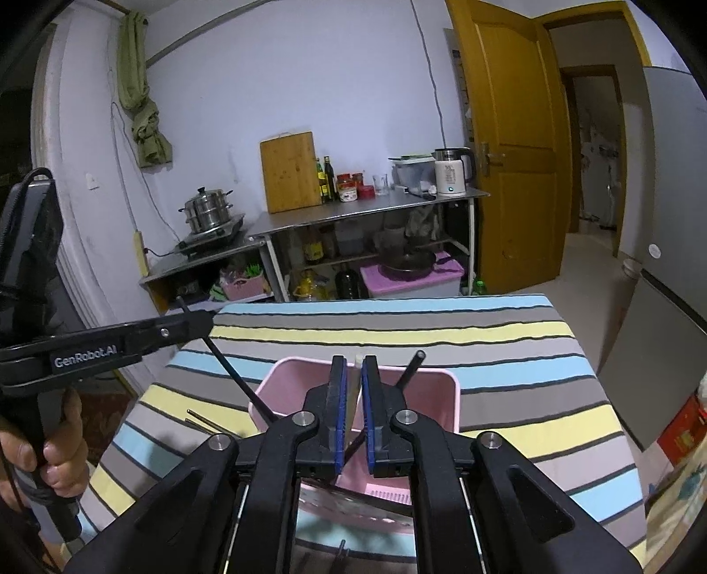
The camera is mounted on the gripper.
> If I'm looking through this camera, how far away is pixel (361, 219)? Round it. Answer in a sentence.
The camera is separated from pixel (361, 219) by 154 centimetres.
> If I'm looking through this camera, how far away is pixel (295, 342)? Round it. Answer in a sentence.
The camera is separated from pixel (295, 342) by 47 centimetres.
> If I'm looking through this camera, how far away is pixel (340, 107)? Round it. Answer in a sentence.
The camera is separated from pixel (340, 107) by 129 centimetres.
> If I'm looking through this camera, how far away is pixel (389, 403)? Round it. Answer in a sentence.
The camera is separated from pixel (389, 403) by 9 centimetres.
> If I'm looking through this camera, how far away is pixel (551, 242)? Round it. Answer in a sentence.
The camera is separated from pixel (551, 242) by 151 centimetres.
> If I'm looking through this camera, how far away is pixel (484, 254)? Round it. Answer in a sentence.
The camera is separated from pixel (484, 254) by 145 centimetres.
